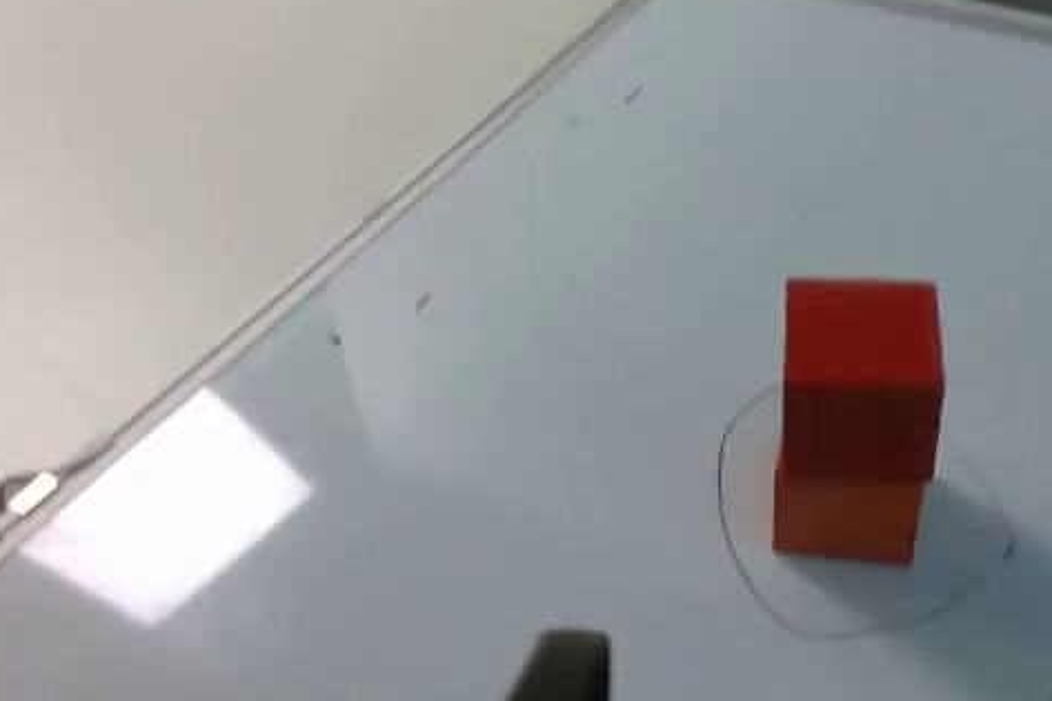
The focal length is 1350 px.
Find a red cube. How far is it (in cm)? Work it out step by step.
Location: (866, 383)
Edge pixels: (861, 482), (866, 281)
Span in pixels = sqrt((866 - 861)^2 + (482 - 281)^2) = 201 px
Actual span ≈ 6.6 cm
Depth = focal length * actual span / span in pixels = 1350 * 6.6 / 201 = 44.3 cm
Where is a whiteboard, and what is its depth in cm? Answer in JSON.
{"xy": [494, 432], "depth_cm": 54.5}
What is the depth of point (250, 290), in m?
0.629
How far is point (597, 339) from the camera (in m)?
0.581
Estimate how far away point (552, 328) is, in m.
0.588
